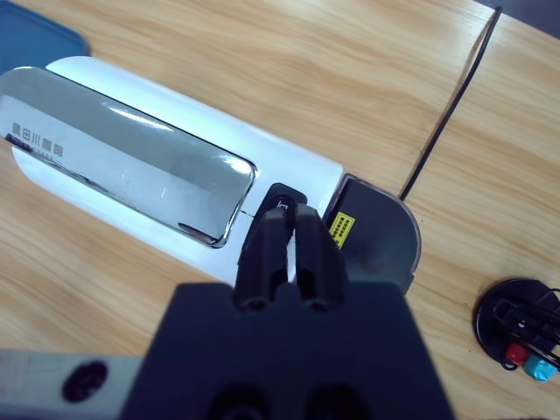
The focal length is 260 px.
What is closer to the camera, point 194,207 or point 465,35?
point 194,207

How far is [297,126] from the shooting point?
1.160ft

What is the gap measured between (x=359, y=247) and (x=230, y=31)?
365 mm

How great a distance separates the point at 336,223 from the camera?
18.0 centimetres

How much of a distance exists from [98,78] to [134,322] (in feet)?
1.10

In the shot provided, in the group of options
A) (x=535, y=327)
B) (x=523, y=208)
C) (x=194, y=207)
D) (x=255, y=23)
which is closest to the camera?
(x=194, y=207)

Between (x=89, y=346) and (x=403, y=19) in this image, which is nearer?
(x=403, y=19)

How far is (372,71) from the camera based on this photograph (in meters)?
0.34

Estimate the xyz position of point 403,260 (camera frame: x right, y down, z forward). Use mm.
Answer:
(79, 26, 176)

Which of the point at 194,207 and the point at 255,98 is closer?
the point at 194,207

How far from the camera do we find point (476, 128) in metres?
0.33

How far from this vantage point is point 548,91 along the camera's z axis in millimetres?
319

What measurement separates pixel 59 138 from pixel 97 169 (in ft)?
0.09

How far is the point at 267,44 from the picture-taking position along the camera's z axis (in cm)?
35.9

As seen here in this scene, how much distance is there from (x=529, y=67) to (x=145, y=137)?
456 millimetres

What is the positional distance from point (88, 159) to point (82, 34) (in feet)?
1.35

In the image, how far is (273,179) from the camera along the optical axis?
13.2cm

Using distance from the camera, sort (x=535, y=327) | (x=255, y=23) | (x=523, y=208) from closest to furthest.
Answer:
(x=535, y=327) → (x=523, y=208) → (x=255, y=23)

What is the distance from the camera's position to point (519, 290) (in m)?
0.32

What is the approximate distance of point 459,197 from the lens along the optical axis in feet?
1.08

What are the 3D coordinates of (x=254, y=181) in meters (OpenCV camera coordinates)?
(-0.017, -0.021, 0.132)

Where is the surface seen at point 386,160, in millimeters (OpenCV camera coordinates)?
(130, -81, 340)
